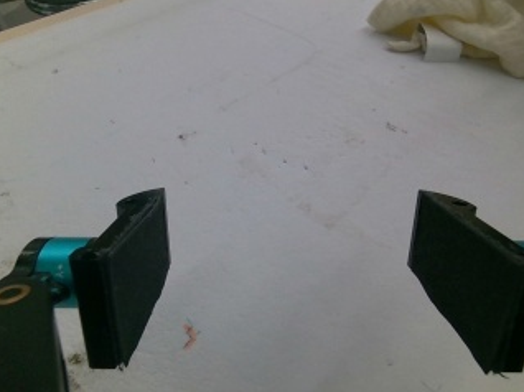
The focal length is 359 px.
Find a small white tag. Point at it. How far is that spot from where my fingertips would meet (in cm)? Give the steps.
Where the fingertips would meet: pixel (286, 218), depth ~ 11.4 cm
Small white tag: pixel (440, 46), depth ~ 30.5 cm
Ahead = object depth - fingertip depth = 30.5 - 11.4 = 19.1 cm
Right of the fingertips ~ 14.9 cm
Down from the fingertips ~ -13.4 cm
Total distance = sqrt(ahead**2 + right**2 + down**2) = sqrt(19.1**2 + 14.9**2 + (-13.4)**2) = 27.7 cm
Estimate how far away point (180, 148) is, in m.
0.243
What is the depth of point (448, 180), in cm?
22.0
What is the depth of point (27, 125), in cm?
26.4
